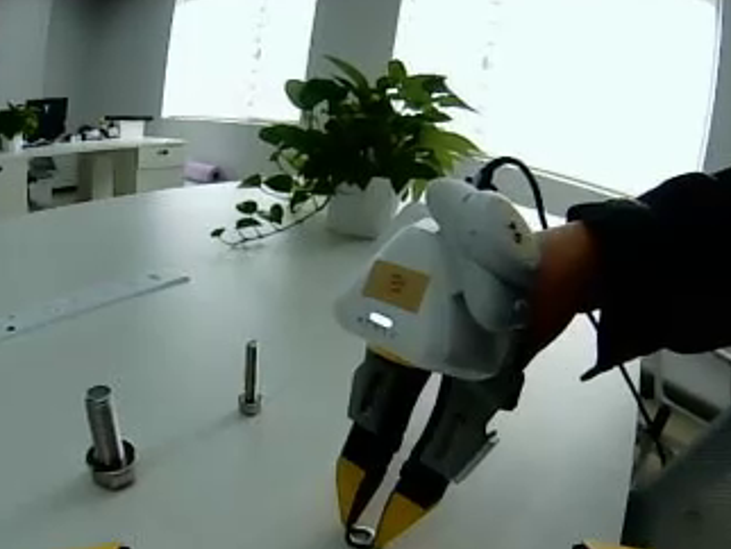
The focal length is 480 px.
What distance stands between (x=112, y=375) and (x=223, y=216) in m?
0.656

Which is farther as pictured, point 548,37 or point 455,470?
point 548,37

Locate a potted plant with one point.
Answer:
(368, 153)

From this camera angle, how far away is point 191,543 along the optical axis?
22.6 centimetres

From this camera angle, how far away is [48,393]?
0.327 m

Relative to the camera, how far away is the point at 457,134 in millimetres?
877

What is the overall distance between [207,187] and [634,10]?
208.3cm

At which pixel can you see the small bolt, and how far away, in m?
(253, 379), 0.352 m

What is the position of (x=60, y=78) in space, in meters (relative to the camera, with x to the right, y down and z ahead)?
(-2.657, -1.876, 3.417)

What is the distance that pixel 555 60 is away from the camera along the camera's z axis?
206.8 centimetres

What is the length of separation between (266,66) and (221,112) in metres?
0.497

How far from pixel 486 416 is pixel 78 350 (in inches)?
15.09

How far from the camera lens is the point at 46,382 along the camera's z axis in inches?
13.48

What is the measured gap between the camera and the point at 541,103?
2155mm

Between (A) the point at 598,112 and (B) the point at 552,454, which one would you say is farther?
(A) the point at 598,112

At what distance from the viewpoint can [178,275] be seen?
62.5 centimetres

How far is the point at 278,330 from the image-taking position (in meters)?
0.511

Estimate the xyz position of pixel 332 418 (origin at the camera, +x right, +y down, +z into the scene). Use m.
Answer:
(-0.026, 0.115, 0.371)

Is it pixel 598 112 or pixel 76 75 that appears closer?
pixel 598 112
